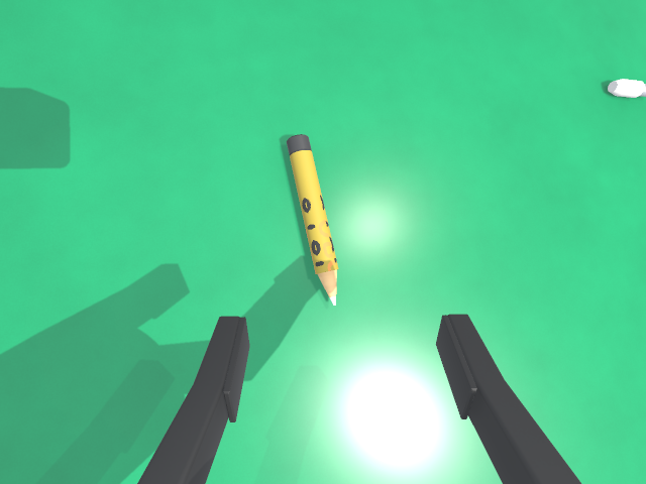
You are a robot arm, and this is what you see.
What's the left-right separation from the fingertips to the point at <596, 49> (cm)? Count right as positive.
21
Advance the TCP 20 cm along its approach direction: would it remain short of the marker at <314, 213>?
no
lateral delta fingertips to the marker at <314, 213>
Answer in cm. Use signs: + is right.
-1
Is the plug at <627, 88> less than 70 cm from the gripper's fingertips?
yes
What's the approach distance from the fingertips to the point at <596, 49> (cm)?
23
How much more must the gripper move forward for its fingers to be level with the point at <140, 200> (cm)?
9
